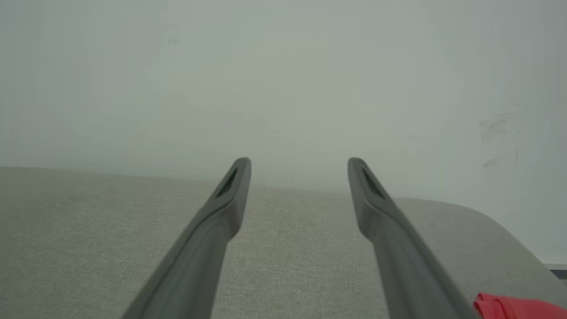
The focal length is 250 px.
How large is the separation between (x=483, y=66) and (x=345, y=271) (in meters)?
0.52

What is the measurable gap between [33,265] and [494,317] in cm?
46.7

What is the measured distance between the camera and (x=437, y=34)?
18.54 inches

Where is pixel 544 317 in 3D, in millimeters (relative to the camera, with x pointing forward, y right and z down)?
(196, 231, 141)

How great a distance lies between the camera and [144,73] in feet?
1.88

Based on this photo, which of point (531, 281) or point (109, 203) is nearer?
point (531, 281)

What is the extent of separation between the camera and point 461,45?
473mm

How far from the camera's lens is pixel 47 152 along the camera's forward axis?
0.69 metres

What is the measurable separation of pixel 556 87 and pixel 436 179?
1.057 feet

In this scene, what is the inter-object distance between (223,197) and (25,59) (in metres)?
0.85

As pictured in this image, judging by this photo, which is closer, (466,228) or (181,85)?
(466,228)

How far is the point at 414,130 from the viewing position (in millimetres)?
548

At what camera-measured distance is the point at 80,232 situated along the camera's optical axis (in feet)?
1.07

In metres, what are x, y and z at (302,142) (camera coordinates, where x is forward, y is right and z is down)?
(0.589, 0.046, -0.041)

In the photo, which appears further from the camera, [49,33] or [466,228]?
[49,33]

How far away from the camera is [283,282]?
26.5 cm

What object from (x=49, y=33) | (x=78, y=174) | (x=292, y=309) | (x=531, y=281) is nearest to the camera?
(x=292, y=309)

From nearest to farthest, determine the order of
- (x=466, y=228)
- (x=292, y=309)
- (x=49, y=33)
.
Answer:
(x=292, y=309), (x=466, y=228), (x=49, y=33)

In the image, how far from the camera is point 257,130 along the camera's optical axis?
1.936 ft

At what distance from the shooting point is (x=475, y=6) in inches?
17.50

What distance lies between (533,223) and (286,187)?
0.67 meters

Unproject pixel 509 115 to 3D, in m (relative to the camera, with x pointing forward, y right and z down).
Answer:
(0.512, 0.510, -0.099)

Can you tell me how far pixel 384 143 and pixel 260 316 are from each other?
0.46 m
